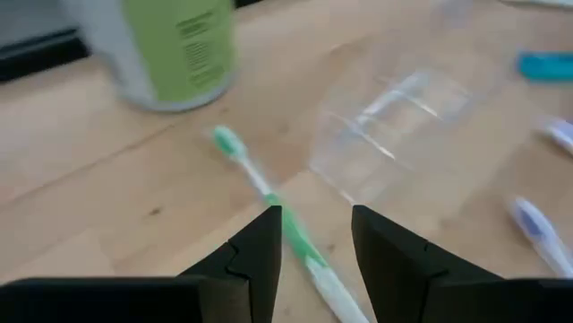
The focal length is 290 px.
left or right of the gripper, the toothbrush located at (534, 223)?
right

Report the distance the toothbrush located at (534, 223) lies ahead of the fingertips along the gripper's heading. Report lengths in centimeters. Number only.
7.4

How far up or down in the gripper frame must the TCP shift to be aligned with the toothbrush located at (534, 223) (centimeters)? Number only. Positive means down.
4.9

